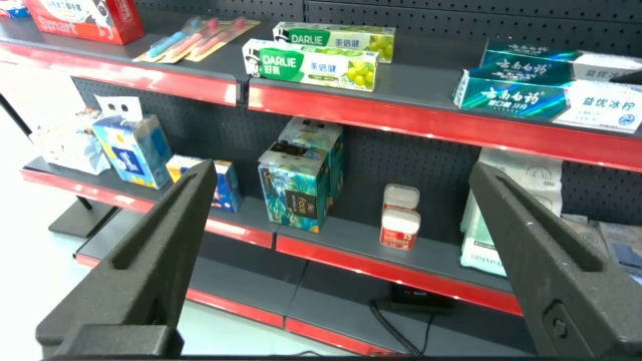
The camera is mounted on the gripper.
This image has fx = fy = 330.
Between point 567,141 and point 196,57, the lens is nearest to point 567,141.
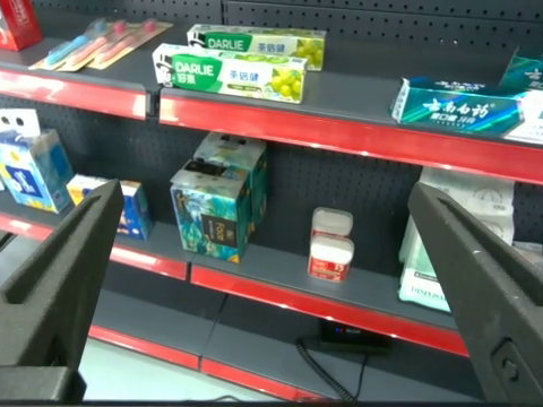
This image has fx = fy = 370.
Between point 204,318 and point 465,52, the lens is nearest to point 465,52.
